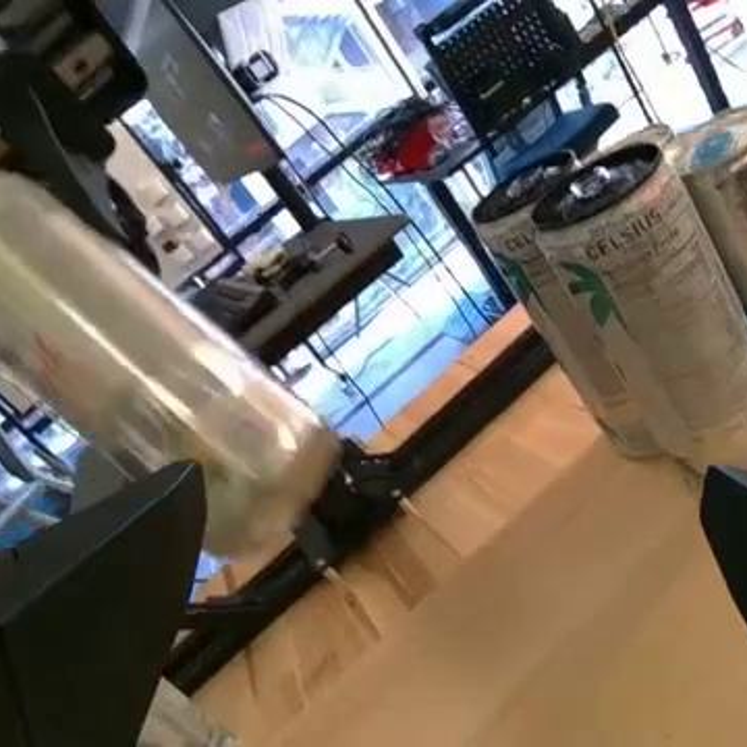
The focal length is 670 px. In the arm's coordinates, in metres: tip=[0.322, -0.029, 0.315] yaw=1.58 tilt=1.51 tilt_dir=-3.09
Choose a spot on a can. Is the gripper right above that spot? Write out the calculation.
Can: pixel (737, 156)
Spot straight below the gripper: below the picture
Offset right in the picture: about 0.112 m
Offset up in the picture: about 0.171 m
Picture right, in the arm's axes = (cos(yaw), sin(yaw)) = (cos(1.58), sin(1.58)) = (-0.009, 1.000)
Picture up, in the arm's axes = (-sin(yaw), cos(yaw)) = (-1.000, -0.009)
Move = offset right * picture right + offset up * picture up = 0.112 * (-0.009, 1.000) + 0.171 * (-1.000, -0.009) = (-0.172, 0.110) m
Goal = tip + move = (0.322, -0.029) + (-0.172, 0.110) = (0.150, 0.081) m
Length of the move = sqrt((-0.172)^2 + 0.110^2) = 0.204 m
Lined up (within 0.02 m)? 0.204 >= 0.02, so no
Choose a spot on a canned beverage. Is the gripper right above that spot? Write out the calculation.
Canned beverage: pixel (623, 235)
Spot straight below the gripper: below the picture
Offset right in the picture: about 0.058 m
Offset up in the picture: about 0.141 m
Picture right, in the arm's axes = (cos(yaw), sin(yaw)) = (cos(1.58), sin(1.58)) = (-0.009, 1.000)
Picture up, in the arm's axes = (-sin(yaw), cos(yaw)) = (-1.000, -0.009)
Move = offset right * picture right + offset up * picture up = 0.058 * (-0.009, 1.000) + 0.141 * (-1.000, -0.009) = (-0.142, 0.057) m
Goal = tip + move = (0.322, -0.029) + (-0.142, 0.057) = (0.180, 0.028) m
Length of the move = sqrt((-0.142)^2 + 0.057^2) = 0.153 m
Lined up (within 0.02 m)? 0.153 >= 0.02, so no
